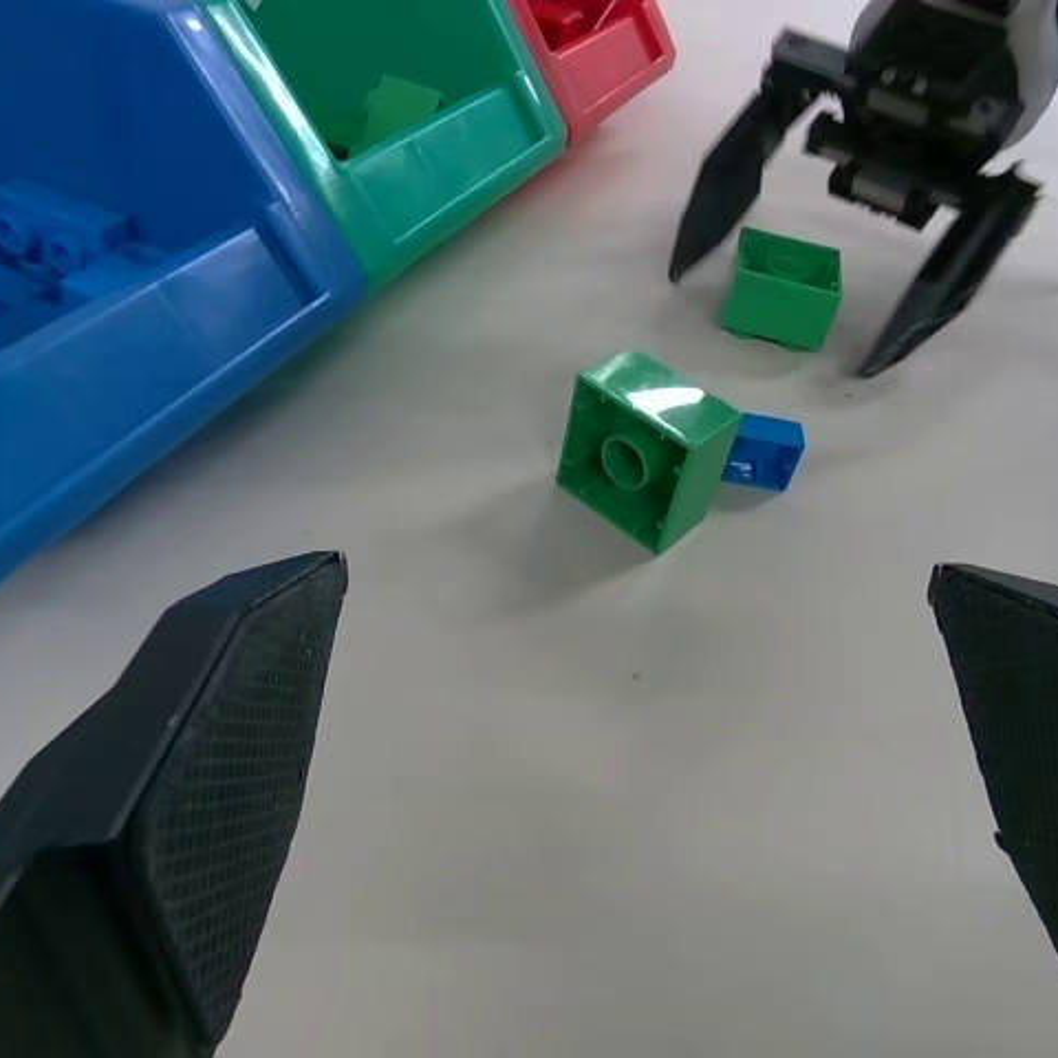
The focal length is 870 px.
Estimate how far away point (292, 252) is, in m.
0.184
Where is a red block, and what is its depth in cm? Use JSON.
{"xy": [602, 49], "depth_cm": 31.1}
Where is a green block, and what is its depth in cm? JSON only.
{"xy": [651, 439], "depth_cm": 19.1}
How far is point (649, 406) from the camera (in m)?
0.188
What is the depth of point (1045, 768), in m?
0.079
